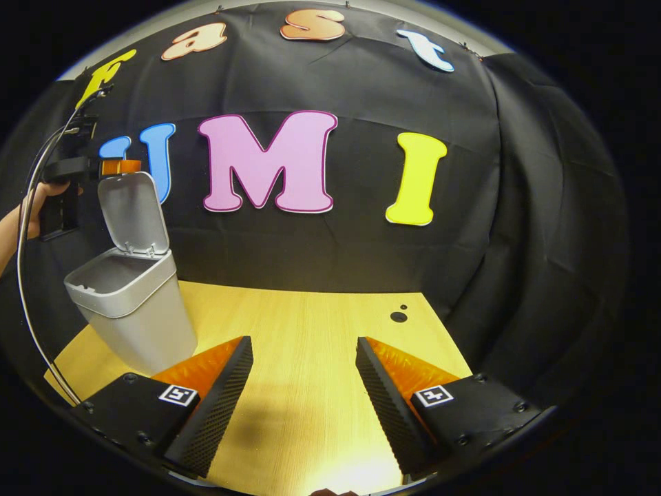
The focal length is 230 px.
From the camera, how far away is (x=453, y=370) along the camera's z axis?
0.415m

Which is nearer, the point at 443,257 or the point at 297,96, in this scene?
the point at 297,96

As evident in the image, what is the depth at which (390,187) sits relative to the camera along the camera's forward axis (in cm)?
54.5

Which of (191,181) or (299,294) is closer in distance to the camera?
(191,181)

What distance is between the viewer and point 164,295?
0.999ft

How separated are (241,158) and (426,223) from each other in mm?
545

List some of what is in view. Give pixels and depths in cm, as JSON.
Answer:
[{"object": "bin", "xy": [132, 317], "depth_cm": 21.2}]

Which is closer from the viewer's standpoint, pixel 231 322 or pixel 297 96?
pixel 297 96

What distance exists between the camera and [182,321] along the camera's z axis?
366mm

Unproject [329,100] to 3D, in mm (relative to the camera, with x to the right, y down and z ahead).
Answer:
(15, -408, 425)

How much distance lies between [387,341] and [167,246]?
1.913 ft

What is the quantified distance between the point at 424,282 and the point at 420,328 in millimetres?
211

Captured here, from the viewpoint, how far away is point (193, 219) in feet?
1.748

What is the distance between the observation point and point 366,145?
0.487m

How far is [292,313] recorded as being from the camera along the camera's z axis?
0.605 m

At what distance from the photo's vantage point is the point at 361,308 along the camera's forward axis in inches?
26.14

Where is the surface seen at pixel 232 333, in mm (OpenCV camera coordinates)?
(-248, 253, 487)

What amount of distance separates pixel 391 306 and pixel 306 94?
0.741 meters
